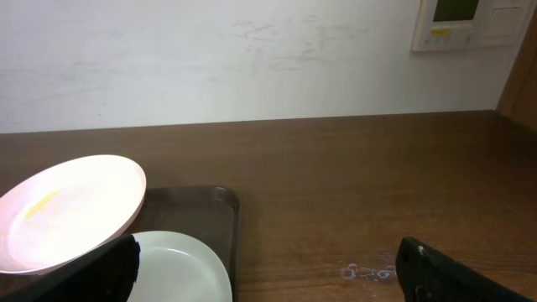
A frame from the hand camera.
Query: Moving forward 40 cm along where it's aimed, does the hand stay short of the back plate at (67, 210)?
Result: No.
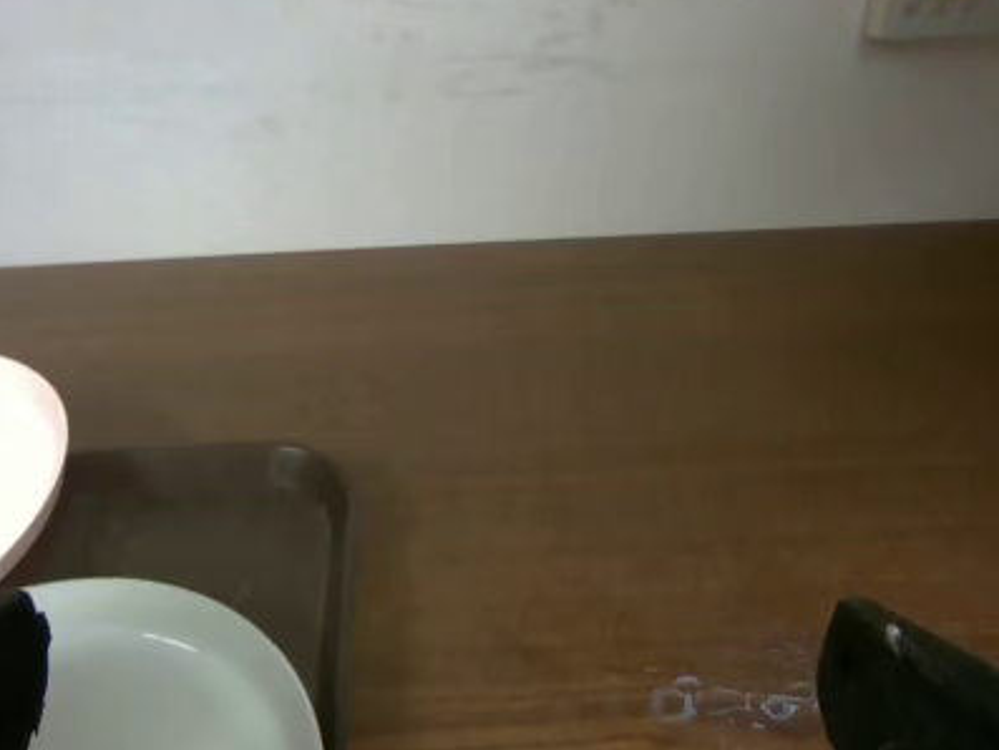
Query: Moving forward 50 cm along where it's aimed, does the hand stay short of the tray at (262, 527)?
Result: No.
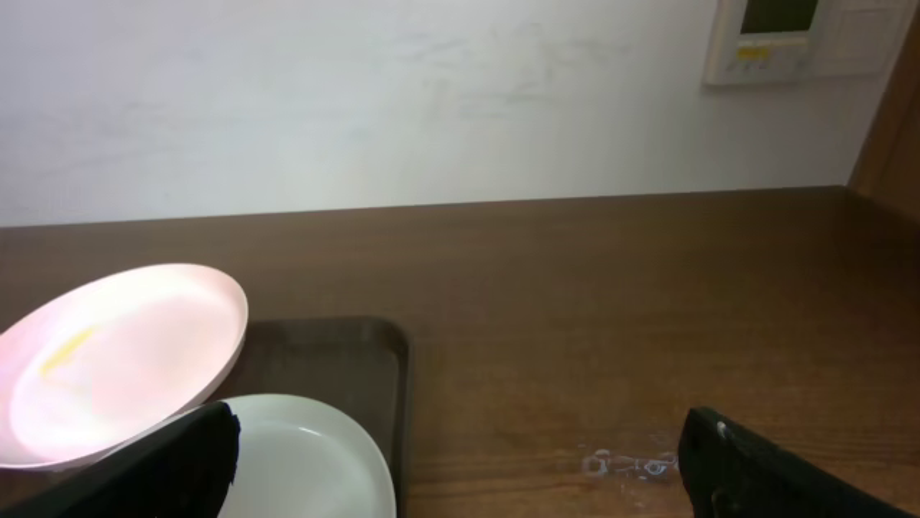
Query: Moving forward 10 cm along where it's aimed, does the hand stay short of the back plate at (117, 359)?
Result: Yes.
